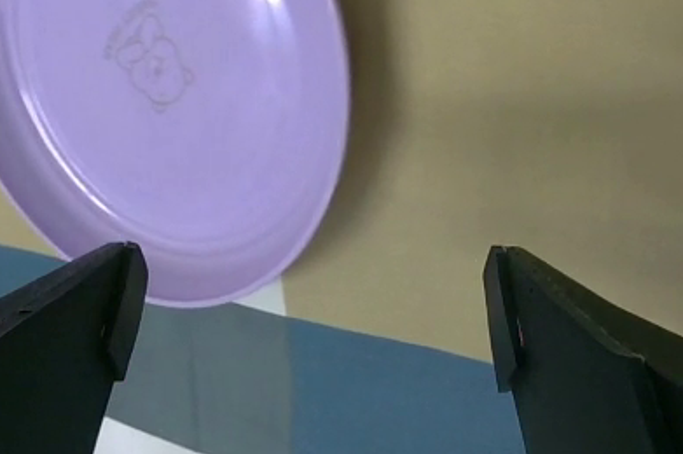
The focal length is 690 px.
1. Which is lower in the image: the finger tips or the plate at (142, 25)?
The finger tips
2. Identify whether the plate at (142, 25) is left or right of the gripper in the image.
Left
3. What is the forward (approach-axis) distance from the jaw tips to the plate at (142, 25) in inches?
About 5.6 in
